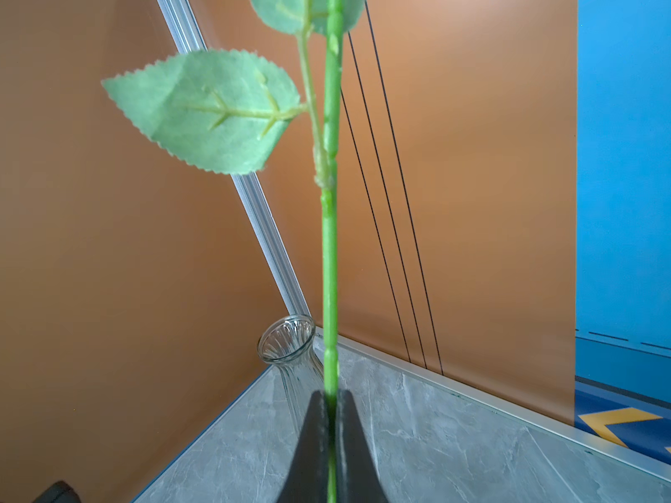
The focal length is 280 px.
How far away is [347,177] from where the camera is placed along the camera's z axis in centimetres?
50.1

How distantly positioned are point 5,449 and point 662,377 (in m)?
0.936

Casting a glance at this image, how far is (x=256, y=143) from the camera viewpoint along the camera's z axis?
90 millimetres

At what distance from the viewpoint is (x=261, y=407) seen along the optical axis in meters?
0.624

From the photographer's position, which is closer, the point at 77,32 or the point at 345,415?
the point at 345,415

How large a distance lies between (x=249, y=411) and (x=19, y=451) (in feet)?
1.216

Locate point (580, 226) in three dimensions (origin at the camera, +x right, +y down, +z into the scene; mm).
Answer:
(271, -27, 316)

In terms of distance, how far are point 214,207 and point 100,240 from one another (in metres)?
0.220

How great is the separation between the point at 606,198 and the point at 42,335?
0.816 metres

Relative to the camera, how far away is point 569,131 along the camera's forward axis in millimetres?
283

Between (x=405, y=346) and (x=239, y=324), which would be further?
(x=239, y=324)

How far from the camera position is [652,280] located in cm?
29.9

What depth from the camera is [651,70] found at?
234 mm

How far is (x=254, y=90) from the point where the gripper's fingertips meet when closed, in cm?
9.8

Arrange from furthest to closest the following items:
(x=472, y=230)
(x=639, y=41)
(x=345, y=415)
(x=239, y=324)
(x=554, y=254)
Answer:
(x=239, y=324) → (x=472, y=230) → (x=554, y=254) → (x=639, y=41) → (x=345, y=415)

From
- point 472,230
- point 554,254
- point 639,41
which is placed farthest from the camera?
point 472,230

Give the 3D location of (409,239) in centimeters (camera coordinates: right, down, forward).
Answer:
(12.3, -2.0, 47.8)

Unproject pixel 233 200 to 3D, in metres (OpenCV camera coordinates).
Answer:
(-0.251, -0.118, 0.687)

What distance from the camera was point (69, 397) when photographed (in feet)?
1.664

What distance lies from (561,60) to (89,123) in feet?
2.259

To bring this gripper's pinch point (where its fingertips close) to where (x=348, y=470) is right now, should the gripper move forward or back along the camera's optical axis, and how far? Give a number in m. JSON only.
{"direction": "back", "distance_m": 0.032}

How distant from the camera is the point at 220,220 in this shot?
668mm

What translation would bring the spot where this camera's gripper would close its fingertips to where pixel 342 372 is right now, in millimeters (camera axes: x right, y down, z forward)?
(16, 204, 541)

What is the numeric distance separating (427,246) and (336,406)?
0.404 m

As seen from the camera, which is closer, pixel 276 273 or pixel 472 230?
pixel 472 230

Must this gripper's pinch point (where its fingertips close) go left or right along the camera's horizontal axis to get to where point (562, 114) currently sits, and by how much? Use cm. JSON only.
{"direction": "right", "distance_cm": 22.8}

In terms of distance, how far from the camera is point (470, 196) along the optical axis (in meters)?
0.378
